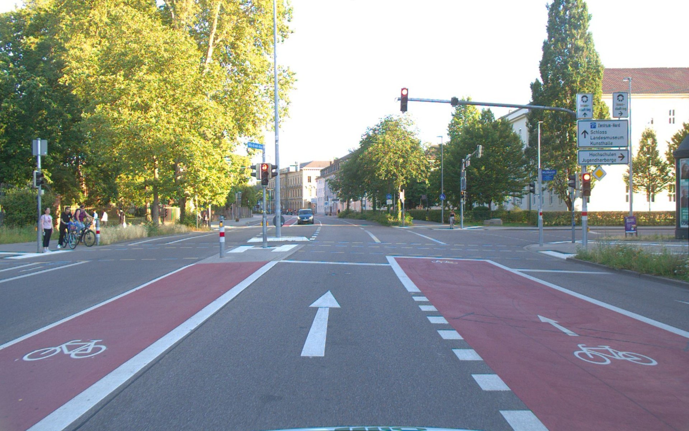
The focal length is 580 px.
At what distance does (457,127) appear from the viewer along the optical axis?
220 ft

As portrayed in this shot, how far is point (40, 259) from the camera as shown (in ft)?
69.9

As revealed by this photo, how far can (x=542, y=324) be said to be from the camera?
8.03m

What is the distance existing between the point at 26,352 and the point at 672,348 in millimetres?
7412

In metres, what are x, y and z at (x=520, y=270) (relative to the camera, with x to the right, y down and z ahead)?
(4.77, 1.55, 16.21)

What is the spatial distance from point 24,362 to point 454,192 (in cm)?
5651

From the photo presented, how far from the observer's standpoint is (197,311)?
8709 mm

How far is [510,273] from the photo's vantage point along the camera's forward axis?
15.0 m

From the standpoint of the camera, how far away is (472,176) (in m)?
58.5

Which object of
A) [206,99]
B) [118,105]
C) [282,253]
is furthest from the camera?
[206,99]

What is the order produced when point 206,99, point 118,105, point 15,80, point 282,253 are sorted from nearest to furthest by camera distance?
point 282,253, point 118,105, point 206,99, point 15,80

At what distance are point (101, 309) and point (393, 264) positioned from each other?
9.10 meters

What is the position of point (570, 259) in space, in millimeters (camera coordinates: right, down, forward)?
(7761, 1594, 20408)

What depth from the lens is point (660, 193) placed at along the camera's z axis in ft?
213

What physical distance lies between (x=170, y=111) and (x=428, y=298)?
34411mm

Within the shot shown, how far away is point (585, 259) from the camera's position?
1918 cm

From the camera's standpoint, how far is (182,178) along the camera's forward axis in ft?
164

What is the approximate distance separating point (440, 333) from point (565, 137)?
157 feet

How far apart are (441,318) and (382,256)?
10973 mm

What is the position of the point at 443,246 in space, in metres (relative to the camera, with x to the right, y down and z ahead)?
(4.22, 1.49, 26.40)

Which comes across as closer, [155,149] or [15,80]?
[155,149]

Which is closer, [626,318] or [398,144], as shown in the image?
[626,318]
